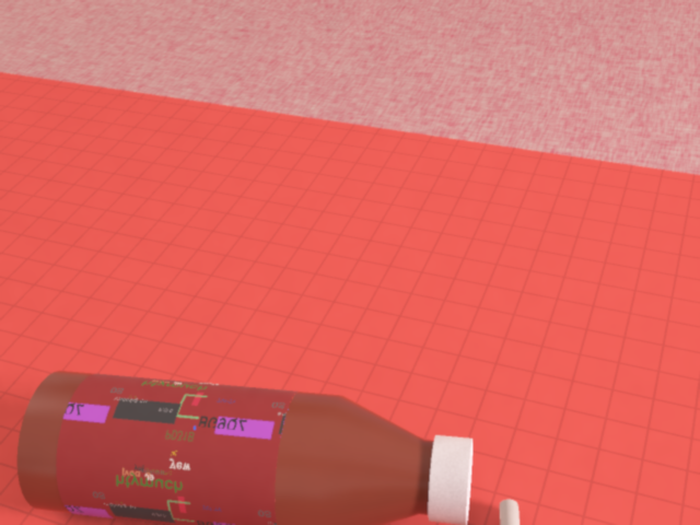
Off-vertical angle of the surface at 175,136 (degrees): 90 deg
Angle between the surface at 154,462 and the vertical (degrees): 43 deg
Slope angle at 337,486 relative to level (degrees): 55 deg
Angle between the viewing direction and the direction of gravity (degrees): 51 deg
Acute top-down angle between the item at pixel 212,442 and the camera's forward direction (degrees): 77 deg
